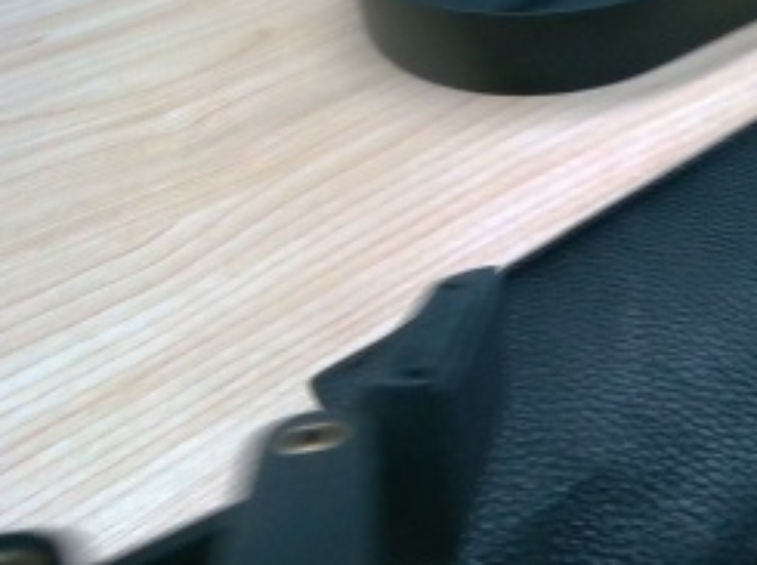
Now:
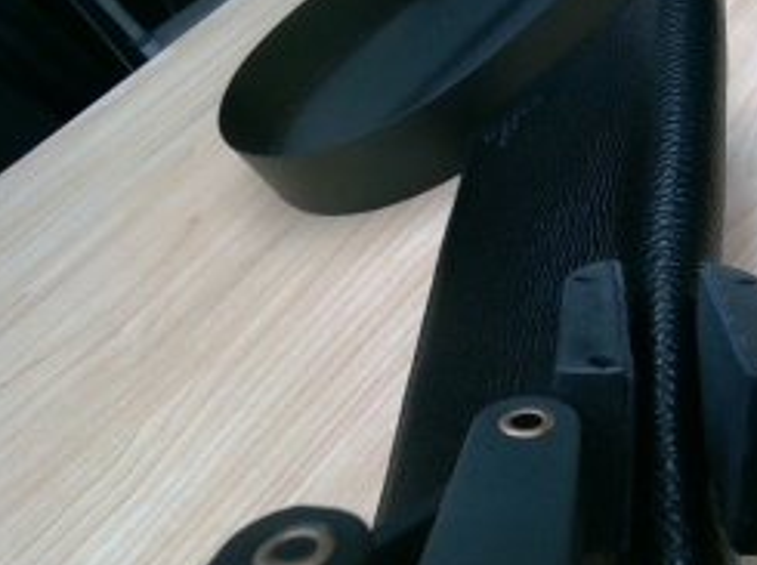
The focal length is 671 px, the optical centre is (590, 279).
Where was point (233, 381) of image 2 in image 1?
[297, 206]
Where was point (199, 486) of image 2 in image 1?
[246, 298]
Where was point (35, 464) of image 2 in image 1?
[39, 217]
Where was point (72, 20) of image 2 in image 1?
out of view
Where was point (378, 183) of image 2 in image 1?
[500, 68]
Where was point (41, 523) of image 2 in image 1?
[42, 280]
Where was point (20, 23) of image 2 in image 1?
out of view
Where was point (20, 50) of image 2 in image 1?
out of view
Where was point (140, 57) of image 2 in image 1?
out of view
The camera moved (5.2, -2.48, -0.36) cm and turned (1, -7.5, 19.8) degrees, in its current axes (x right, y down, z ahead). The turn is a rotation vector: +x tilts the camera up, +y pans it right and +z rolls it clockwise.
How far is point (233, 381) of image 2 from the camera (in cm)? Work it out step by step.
Same point in image 1: (297, 206)
Lens distortion: small
Without the rotation = (297, 206) rotated by (-1, 7.5, -19.8) degrees = (390, 305)
Shift in x = 390 - 233 = 157 px
Pixels from centre = 390 - 590 = -200 px
Depth = (focal length * move right - pixels from centre * move ahead) / shift = (671 * 5.2 - (-200) * (-0.36)) / 157 = (3489.2 - 72) / 157 = 3417.2 / 157 = 21.8 cm
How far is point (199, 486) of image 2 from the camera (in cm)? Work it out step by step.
Same point in image 1: (246, 298)
Lens distortion: small
Without the rotation = (246, 298) rotated by (-1, 7.5, -19.8) degrees = (375, 403)
Shift in x = 375 - 199 = 176 px
Pixels from centre = 375 - 590 = -215 px
Depth = (focal length * move right - pixels from centre * move ahead) / shift = (671 * 5.2 - (-215) * (-0.36)) / 176 = (3489.2 - 77.4) / 176 = 3411.8 / 176 = 19.4 cm
